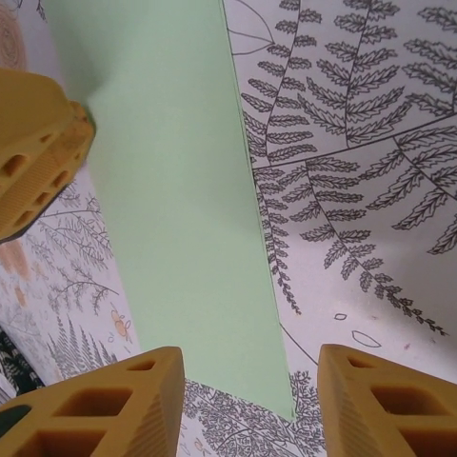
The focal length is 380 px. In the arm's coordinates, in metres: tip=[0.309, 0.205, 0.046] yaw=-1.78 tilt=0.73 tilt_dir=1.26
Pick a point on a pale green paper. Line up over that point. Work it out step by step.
Pale green paper: pixel (148, 62)
Where the gripper would land: (319, 309)
Offset right in the picture ≈ -0.072 m
Offset up in the picture ≈ 0.072 m
Picture right, in the arm's axes = (cos(yaw), sin(yaw)) = (cos(-1.78), sin(-1.78)) = (-0.208, -0.978)
Picture up, in the arm's axes = (-sin(yaw), cos(yaw)) = (0.978, -0.208)
Move = offset right × picture right + offset up × picture up = -0.072 × (-0.208, -0.978) + 0.072 × (0.978, -0.208) = (0.085, 0.055) m
New position = tip + move = (0.309, 0.205) + (0.085, 0.055) = (0.394, 0.260) m
Distance to move = √(0.085² + 0.055²) = 0.101 m
Lined up before moving (within 0.02 m)? 0.101 ≥ 0.02, so no
